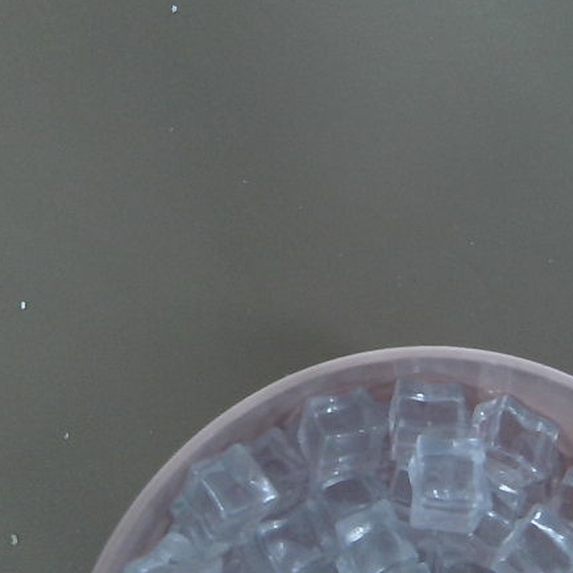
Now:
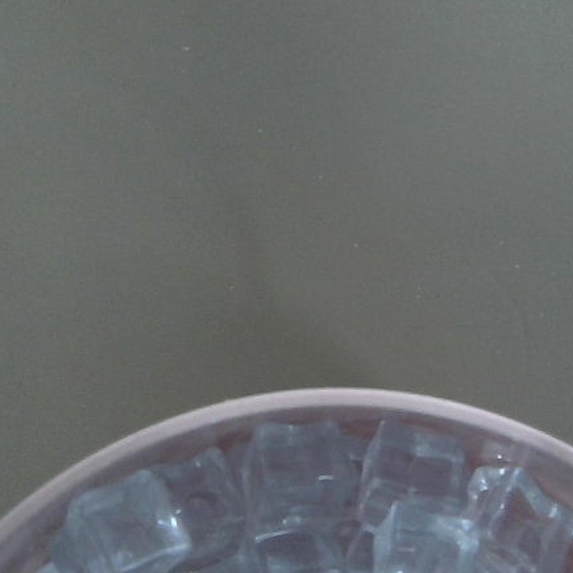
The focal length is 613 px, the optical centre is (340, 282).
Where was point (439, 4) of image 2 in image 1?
[363, 50]
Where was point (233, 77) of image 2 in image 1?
[213, 143]
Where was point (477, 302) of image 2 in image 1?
[447, 278]
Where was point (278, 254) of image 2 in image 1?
[281, 276]
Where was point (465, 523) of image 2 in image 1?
[474, 441]
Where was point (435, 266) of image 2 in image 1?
[407, 257]
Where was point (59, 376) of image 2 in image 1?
[127, 412]
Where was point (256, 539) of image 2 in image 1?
[321, 486]
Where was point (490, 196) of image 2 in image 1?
[438, 193]
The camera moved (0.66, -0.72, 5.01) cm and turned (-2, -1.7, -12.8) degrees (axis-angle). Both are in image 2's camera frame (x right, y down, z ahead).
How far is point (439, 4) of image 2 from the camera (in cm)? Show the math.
Same point in image 1: (363, 50)
Lens distortion: small
Corrected for the turn = (363, 50) rotated by (2, 1.7, 12.8) degrees = (436, 38)
Shift in y = 38 − 4 = 34 px
Pixels from centre = 38 − 282 = -244 px
Depth = (focal length × move down − pixels from centre × move ahead) / shift = (613 × (-0.72) − (-244) × 5.01) / 34 = (-441.36 − (-1222.44)) / 34 = 781.08 / 34 = 23.0 cm
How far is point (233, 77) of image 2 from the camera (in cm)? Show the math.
Same point in image 1: (213, 143)
Lens distortion: small
Corrected for the turn = (213, 143) rotated by (2, 1.7, 12.8) degrees = (267, 98)
Shift in x = 267 − 233 = 34 px
Pixels from centre = 267 − 340 = -73 px
Depth = (focal length × move right − pixels from centre × move ahead) / shift = (613 × 0.66 − (-73) × 5.01) / 34 = (404.58 − (-365.73)) / 34 = 770.31 / 34 = 22.7 cm
